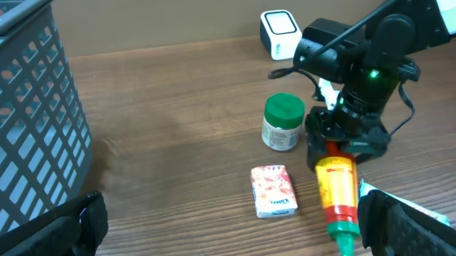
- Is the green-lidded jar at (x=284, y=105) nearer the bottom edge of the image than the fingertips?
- no
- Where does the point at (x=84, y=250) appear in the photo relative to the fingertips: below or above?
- below
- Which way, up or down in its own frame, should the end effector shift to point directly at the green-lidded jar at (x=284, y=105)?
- down
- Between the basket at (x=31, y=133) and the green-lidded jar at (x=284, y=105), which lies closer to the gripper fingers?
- the basket
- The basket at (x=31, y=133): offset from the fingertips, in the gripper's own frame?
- 214 mm left, 72 mm down and 166 mm forward
